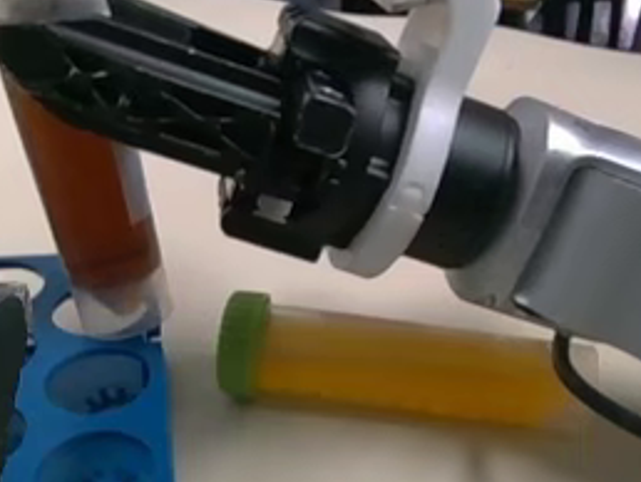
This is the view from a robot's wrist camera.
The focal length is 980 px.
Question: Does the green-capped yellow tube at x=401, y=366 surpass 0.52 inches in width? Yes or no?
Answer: Yes.

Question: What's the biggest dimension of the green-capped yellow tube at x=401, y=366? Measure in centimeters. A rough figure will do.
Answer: 11

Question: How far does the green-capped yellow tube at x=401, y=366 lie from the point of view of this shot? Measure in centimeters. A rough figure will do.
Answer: 30

